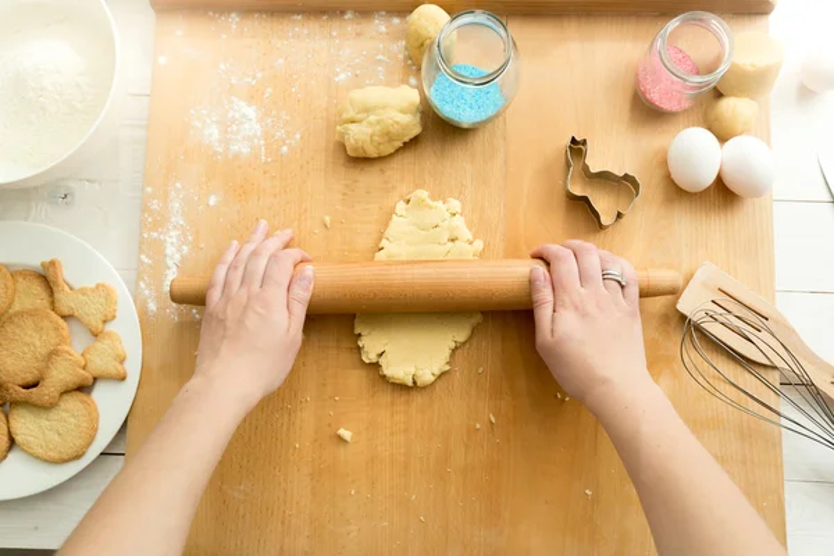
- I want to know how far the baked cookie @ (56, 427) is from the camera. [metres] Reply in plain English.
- The baked cookie @ (56, 427) has a depth from the camera of 0.733 metres.
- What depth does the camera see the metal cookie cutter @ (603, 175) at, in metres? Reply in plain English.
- The camera sees the metal cookie cutter @ (603, 175) at a depth of 0.763 metres.
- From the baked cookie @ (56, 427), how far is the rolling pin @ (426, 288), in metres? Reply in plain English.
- Measured in 3D, the distance from the baked cookie @ (56, 427) to the rolling pin @ (426, 288) is 0.336 metres.
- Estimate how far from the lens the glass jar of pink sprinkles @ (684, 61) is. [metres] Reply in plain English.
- The depth at the glass jar of pink sprinkles @ (684, 61) is 0.743 metres.
